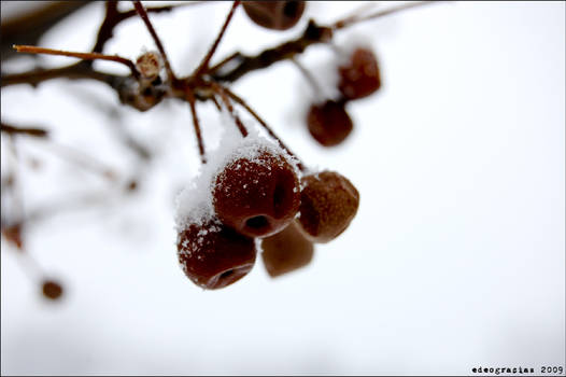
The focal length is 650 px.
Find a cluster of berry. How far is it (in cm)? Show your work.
Pixel: (264, 217)
Opposite edges: (178, 255), (348, 180)
Apparent span = sqrt((348 - 178)^2 + (255 - 180)^2) = 186 px
Actual span ≈ 2.3 cm
Depth = focal length * actual span / apparent span = 650 * 2.3 / 186 = 8.0 cm
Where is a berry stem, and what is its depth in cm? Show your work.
Pixel: (79, 56)
Opposite edges: (13, 46), (135, 65)
Apparent span = sqrt((135 - 13)^2 + (65 - 46)^2) = 123 px
Actual span ≈ 1.4 cm
Depth = focal length * actual span / apparent span = 650 * 1.4 / 123 = 7.4 cm
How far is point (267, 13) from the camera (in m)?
0.097
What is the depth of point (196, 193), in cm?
8.3
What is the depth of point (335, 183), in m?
0.087
